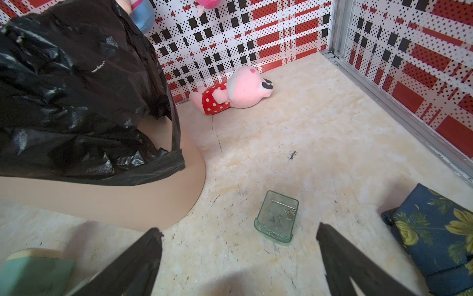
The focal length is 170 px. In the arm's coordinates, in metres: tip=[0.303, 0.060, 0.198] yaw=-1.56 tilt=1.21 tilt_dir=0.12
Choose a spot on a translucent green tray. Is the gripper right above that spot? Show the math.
Translucent green tray: pixel (275, 220)
Going straight down, the gripper lands at: (276, 278)
Error right in the picture ≈ 0.009 m
Error up in the picture ≈ 0.072 m
Picture right, in the arm's axes = (cos(yaw), sin(yaw)) = (cos(-1.56), sin(-1.56)) = (0.011, -1.000)
Picture up, in the arm's axes = (-sin(yaw), cos(yaw)) = (1.000, 0.011)
Move = error right × picture right + error up × picture up = 0.009 × (0.011, -1.000) + 0.072 × (1.000, 0.011) = (0.072, -0.008) m
Target = tip + move = (0.303, 0.060) + (0.072, -0.008) = (0.375, 0.052) m
Length of the move = √(0.072² + (-0.008)²) = 0.072 m
Lined up (within 0.02 m)? 0.072 ≥ 0.02, so no
